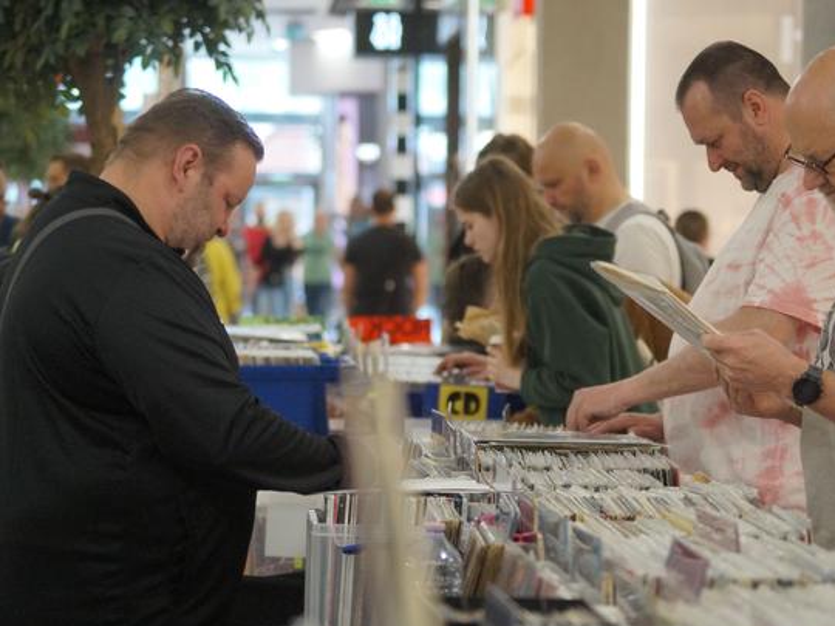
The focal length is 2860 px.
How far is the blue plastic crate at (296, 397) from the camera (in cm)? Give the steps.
Endpoints: (240, 373), (339, 373)
Real size ≈ 33.8 cm
Size in pixels = 339 − 240 = 99 px
Depth = focal length × real size / size in pixels = 2860 × 33.8 / 99 = 976.4 cm
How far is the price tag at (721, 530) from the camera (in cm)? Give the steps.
Endpoints: (695, 517), (740, 540)
Real size ≈ 6.6 cm
Size in pixels = √((740 − 695)² + (540 − 517)²) = 51 px
Depth = focal length × real size / size in pixels = 2860 × 6.6 / 51 = 370.1 cm
